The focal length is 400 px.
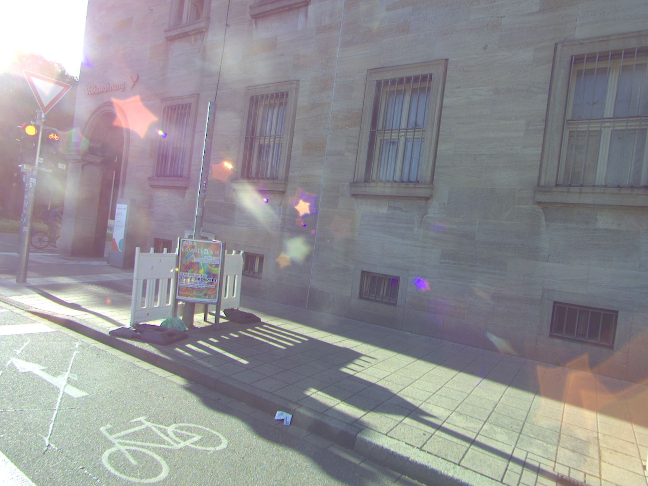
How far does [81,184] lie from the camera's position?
46.3 ft

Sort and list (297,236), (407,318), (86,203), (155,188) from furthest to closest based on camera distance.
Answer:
(86,203)
(155,188)
(297,236)
(407,318)

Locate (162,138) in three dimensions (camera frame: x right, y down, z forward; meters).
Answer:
(-4.57, -2.84, 11.65)

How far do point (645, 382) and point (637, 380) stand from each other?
0.09 meters

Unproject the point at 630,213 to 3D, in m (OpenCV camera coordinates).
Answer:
(4.30, -0.41, 5.42)

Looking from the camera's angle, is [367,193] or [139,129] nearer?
[367,193]

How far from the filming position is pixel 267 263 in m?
9.09

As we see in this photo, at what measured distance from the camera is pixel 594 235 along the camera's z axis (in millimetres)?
5648

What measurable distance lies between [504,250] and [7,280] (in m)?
10.1

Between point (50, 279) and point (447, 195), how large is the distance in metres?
8.92

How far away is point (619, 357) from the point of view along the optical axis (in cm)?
535

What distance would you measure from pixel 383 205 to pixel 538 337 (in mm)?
3412

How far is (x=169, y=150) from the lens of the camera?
11407mm

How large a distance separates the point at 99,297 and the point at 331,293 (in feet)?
14.6

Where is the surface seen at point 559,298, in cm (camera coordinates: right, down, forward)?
(354, 80, 582)

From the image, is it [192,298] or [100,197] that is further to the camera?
[100,197]

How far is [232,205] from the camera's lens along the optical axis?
9.83 meters

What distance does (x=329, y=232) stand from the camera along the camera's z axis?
821cm

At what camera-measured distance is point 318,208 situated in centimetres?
842

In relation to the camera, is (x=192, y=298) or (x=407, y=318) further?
(x=407, y=318)

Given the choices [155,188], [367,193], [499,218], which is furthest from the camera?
[155,188]

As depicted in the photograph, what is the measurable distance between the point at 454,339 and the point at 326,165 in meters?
4.20

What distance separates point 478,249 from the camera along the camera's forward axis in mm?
6543
